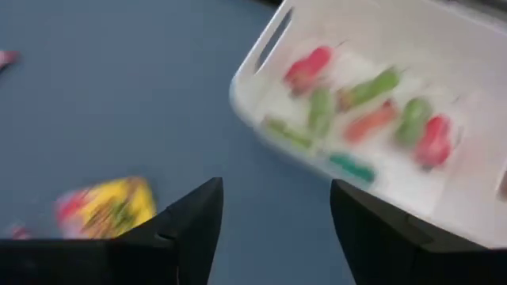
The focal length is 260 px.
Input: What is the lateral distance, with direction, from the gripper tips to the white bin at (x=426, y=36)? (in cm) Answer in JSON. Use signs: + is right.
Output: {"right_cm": 11.8}
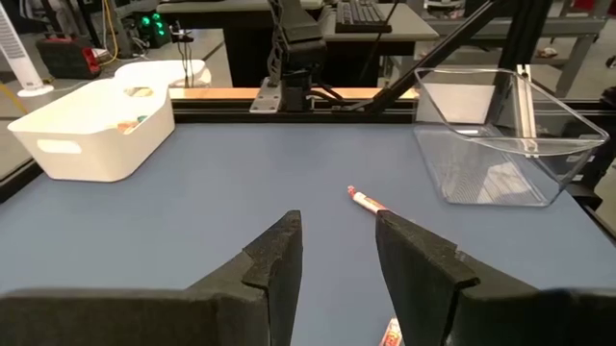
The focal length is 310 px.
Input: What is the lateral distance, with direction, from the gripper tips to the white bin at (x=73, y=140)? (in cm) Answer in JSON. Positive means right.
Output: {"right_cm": -30.9}
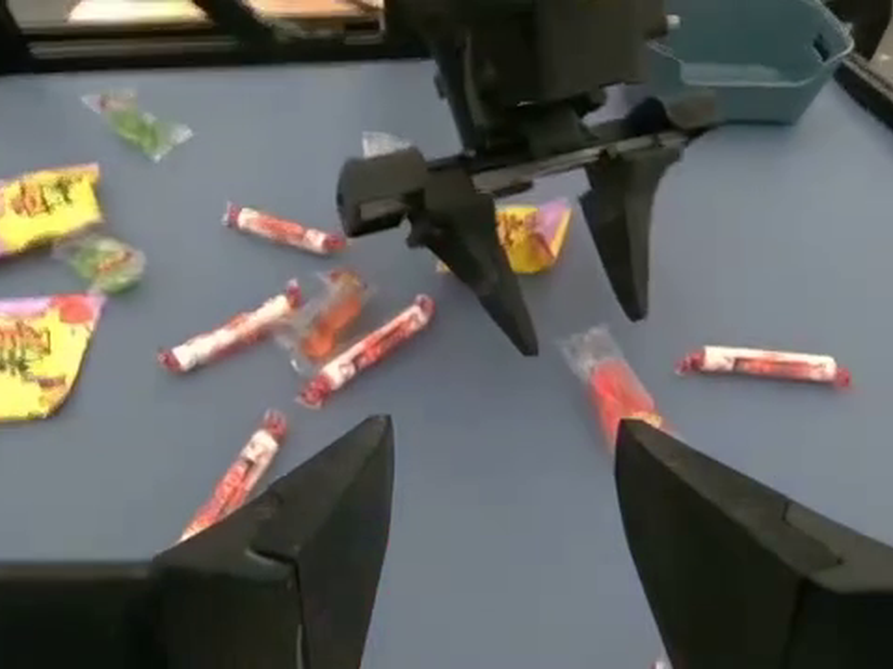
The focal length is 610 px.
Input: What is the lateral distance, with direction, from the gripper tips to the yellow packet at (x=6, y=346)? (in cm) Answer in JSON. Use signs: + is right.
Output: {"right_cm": -23.3}
